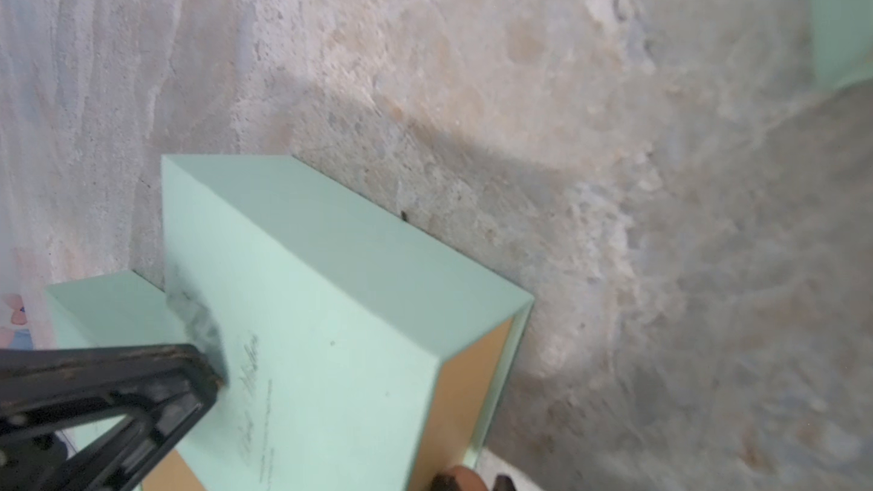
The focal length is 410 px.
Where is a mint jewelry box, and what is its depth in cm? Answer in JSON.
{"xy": [311, 355], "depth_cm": 8.3}
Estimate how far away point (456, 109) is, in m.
0.095
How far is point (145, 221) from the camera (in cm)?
20.4
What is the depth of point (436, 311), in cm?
7.7
